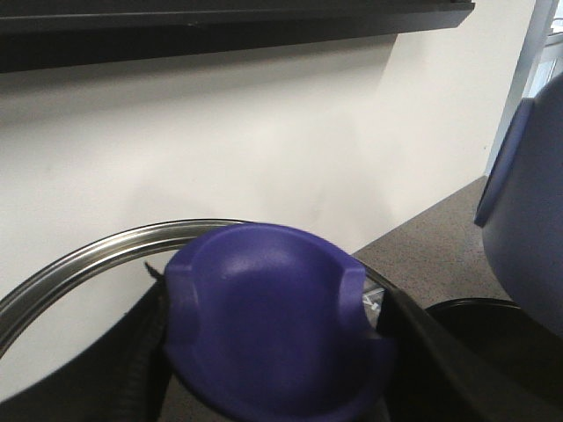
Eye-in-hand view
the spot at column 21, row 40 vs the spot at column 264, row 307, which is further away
It would be the spot at column 21, row 40.

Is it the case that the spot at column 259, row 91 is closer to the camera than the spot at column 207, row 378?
Nope

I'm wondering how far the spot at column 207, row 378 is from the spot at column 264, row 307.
I'd say 1.3 inches.

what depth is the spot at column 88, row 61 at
7.9 inches, roughly.

